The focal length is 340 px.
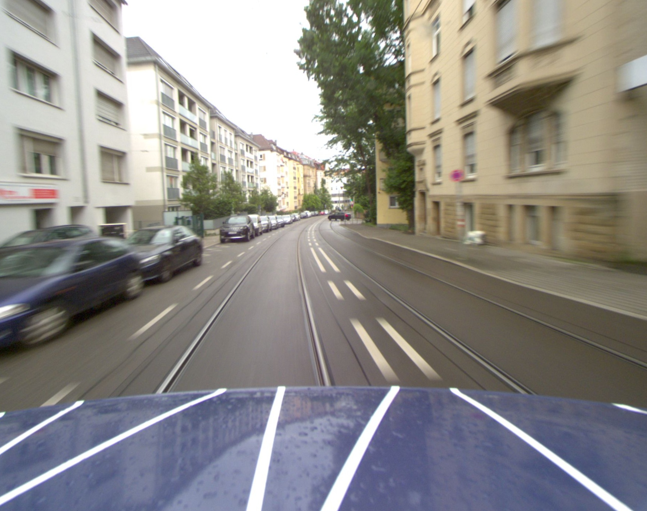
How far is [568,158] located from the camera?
10.4 m

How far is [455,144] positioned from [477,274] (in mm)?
9903

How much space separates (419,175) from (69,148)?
66.2 ft

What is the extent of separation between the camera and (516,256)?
12.5 meters

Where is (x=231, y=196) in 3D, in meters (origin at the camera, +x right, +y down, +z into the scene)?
(-10.30, -6.46, 35.70)

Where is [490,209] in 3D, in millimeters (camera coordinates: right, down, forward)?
(6639, -1951, 14500)

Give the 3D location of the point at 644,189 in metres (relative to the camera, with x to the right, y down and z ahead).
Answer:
(7.83, -1.71, 9.28)

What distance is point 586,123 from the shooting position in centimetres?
960

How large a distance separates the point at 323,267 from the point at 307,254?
11.5ft

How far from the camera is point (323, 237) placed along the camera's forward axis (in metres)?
24.2

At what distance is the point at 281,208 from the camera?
76.2 metres

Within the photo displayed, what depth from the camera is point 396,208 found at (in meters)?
35.4

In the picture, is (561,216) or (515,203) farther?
(515,203)

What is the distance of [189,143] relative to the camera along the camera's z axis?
106ft

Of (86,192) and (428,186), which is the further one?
(428,186)

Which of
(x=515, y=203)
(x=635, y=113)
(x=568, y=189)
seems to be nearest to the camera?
(x=635, y=113)

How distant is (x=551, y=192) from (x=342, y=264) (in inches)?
266

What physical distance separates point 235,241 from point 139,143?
1263cm

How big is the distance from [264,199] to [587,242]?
181 ft

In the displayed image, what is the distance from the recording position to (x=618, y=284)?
8.34 metres

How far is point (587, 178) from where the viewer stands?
32.2 feet

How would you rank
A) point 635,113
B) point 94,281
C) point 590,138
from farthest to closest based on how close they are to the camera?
1. point 590,138
2. point 635,113
3. point 94,281

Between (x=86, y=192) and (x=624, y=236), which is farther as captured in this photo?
(x=86, y=192)
